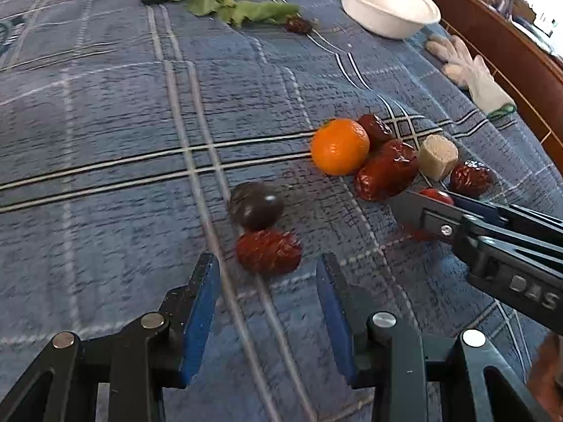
Query: Would the dark fruit at [268, 254] have to move leftward in the image to sit directly above or below the wrinkled red date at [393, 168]?
Result: No.
Query: Would sliding the dark fruit at [268, 254] a little rightward in the image bring it nearer to the wrinkled red date?
Result: Yes.
Query: Going from the bottom of the image toward the top, which do you get to later: the dark fruit at [268, 254] or the wrinkled red date?
Result: The wrinkled red date.
